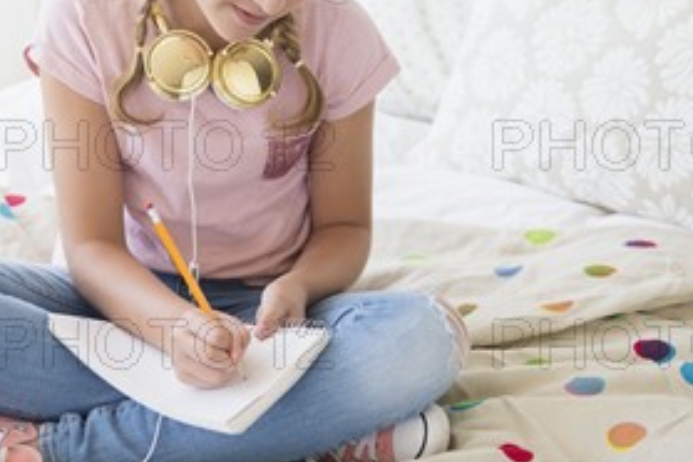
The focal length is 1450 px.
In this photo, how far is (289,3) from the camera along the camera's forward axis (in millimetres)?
1343

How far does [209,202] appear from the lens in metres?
1.50

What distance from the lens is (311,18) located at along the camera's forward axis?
4.93 feet

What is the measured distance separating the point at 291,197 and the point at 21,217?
0.40 metres

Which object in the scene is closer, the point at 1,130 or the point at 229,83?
the point at 229,83

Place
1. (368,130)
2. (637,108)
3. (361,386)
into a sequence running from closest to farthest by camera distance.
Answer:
(361,386) → (368,130) → (637,108)

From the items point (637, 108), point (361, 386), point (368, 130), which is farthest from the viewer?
point (637, 108)

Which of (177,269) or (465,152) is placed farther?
(465,152)

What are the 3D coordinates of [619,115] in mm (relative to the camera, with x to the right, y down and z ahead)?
(340, -144, 1837)

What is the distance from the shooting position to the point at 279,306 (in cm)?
137

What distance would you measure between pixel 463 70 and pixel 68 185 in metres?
0.74

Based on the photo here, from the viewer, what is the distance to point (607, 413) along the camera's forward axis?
139 centimetres

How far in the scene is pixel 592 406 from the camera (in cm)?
139

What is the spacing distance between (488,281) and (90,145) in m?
0.48

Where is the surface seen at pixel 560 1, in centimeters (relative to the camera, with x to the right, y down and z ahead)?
(28, -30, 192)

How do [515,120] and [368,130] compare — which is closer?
[368,130]

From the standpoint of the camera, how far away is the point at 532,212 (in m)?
1.87

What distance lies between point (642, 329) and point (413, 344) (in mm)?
326

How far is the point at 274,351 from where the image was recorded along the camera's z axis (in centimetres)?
131

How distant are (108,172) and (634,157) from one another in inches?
27.9

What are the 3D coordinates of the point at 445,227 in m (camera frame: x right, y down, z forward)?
(0.12, 0.00, 1.76)

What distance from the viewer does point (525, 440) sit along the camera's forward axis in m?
1.36

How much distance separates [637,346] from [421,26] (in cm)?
80
